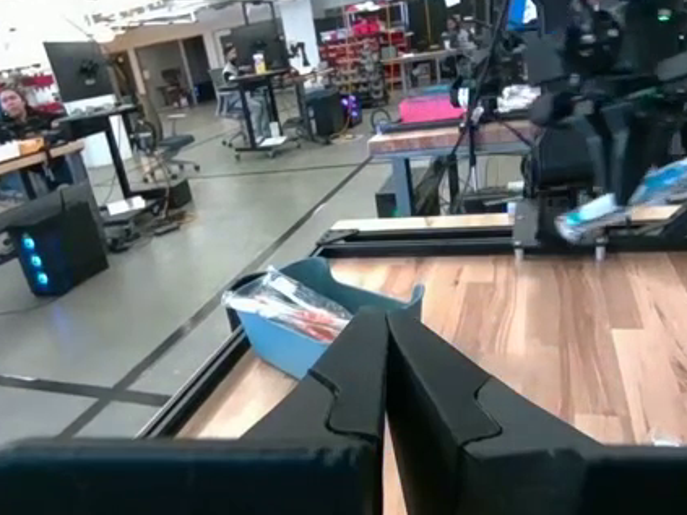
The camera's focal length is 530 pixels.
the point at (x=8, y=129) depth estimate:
351.7 centimetres
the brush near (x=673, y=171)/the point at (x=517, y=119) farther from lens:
The point at (x=517, y=119)
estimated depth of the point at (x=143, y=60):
544.1 centimetres
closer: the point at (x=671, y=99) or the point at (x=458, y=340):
The point at (x=671, y=99)
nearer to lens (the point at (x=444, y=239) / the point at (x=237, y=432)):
The point at (x=237, y=432)
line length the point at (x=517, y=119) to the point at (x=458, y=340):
130.6 centimetres
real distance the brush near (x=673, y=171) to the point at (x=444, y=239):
46.7 centimetres
